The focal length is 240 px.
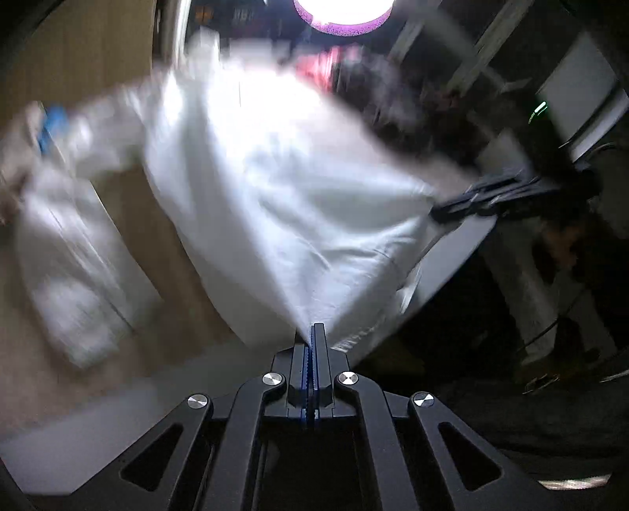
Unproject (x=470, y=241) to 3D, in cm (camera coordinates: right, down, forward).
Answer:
(26.8, -3.5, 34.9)

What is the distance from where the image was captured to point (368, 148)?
365mm

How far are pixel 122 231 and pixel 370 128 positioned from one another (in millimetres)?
430

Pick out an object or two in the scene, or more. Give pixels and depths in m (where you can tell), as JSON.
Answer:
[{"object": "round glaring lamp", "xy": [342, 12]}, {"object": "white garment", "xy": [274, 188]}, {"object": "red scrap", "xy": [314, 68], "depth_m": 0.453}]

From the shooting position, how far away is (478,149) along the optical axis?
1.606ft

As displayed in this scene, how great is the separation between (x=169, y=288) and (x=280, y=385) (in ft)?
0.534

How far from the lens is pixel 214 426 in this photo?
0.197ft

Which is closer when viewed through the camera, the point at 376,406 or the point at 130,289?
the point at 376,406

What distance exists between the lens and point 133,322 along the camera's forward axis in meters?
0.163

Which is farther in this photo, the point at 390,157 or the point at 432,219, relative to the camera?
the point at 390,157

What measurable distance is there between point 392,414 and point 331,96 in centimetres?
54.3

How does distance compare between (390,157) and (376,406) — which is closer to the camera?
(376,406)

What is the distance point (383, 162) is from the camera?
1.181 ft

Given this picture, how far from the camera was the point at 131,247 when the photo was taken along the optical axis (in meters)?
0.188

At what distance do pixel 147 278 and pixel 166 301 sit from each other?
0.092 ft

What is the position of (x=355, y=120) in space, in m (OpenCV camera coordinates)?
(0.081, -0.270, 0.401)

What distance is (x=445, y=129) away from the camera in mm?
472

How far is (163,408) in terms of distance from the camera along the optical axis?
146mm
